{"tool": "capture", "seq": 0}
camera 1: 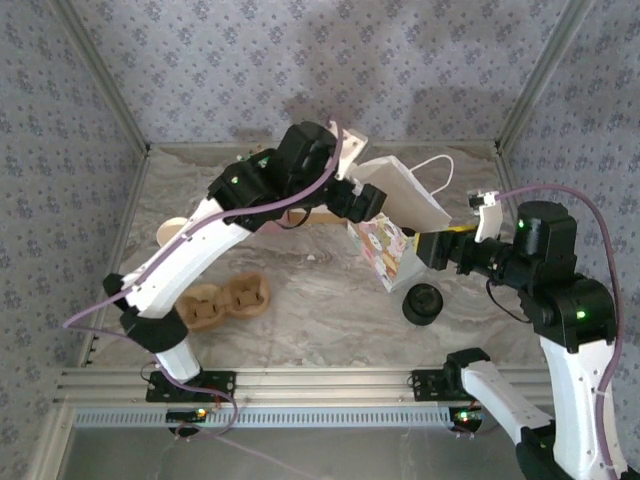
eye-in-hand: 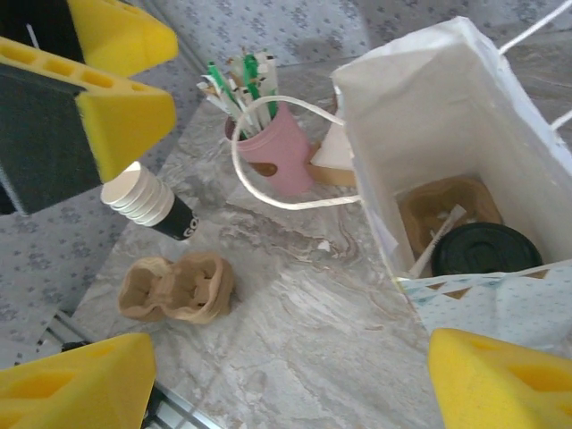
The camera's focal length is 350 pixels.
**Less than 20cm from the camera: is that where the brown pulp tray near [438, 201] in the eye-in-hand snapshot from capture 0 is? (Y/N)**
N

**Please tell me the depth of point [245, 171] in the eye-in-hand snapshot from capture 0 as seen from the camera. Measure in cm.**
73.0

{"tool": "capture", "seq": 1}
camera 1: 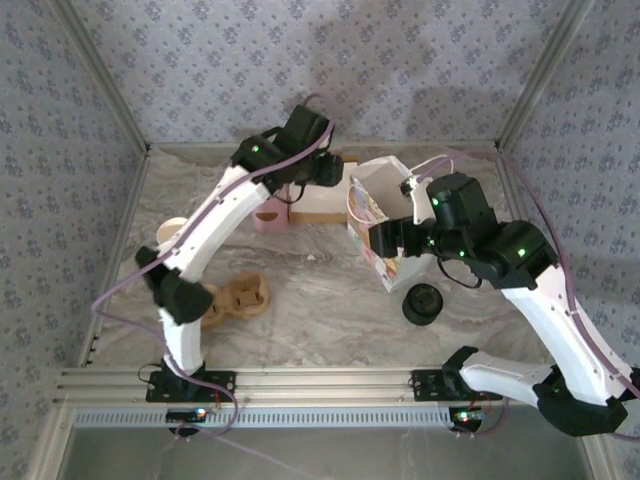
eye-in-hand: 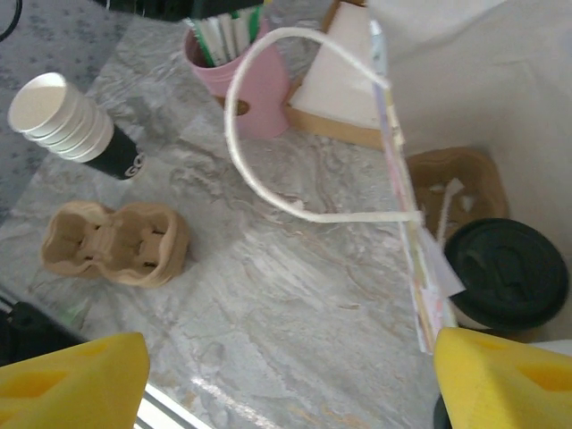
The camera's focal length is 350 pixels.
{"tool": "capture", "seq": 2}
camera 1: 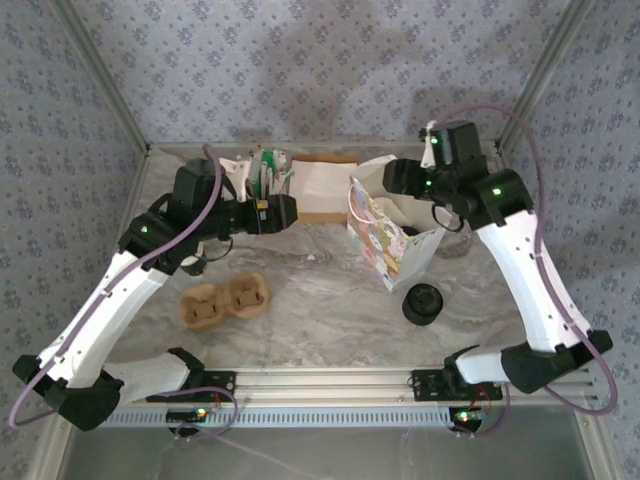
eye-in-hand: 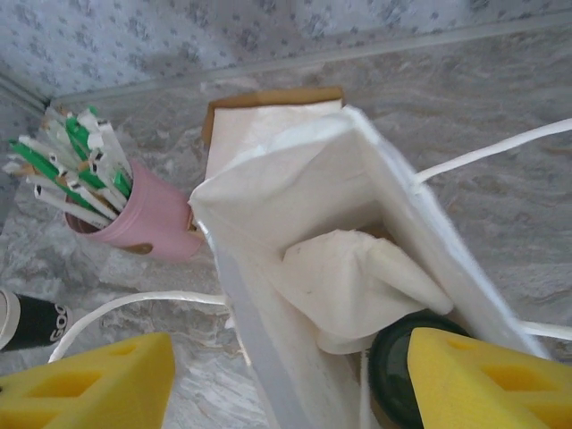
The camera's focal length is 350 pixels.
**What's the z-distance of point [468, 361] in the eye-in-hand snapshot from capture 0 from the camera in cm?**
7.4

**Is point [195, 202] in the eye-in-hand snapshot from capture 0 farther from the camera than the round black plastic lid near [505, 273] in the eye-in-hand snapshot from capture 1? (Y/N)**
Y

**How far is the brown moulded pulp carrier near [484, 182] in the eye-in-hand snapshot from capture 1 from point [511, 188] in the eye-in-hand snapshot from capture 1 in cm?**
3.3

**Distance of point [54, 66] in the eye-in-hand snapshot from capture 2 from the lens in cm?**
68.9

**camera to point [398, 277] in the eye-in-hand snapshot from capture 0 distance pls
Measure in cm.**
19.7

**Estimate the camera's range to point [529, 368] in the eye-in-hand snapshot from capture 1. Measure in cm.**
7.0

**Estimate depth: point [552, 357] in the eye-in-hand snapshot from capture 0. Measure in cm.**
7.2

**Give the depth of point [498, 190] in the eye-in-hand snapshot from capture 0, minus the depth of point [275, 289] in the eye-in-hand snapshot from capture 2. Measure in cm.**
10.0

